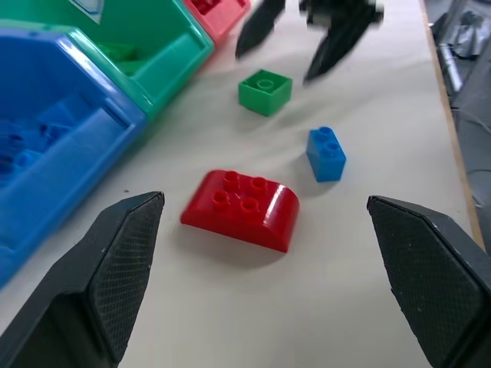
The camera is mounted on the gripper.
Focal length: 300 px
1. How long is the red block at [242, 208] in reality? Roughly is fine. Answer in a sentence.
Taking its longest dimension, the red block at [242, 208] measures about 56 millimeters.
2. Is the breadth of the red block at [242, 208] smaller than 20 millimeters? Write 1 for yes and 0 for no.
0
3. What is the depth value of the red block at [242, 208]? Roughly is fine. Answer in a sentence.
The distance between the camera and the red block at [242, 208] comes out to 151 millimeters.
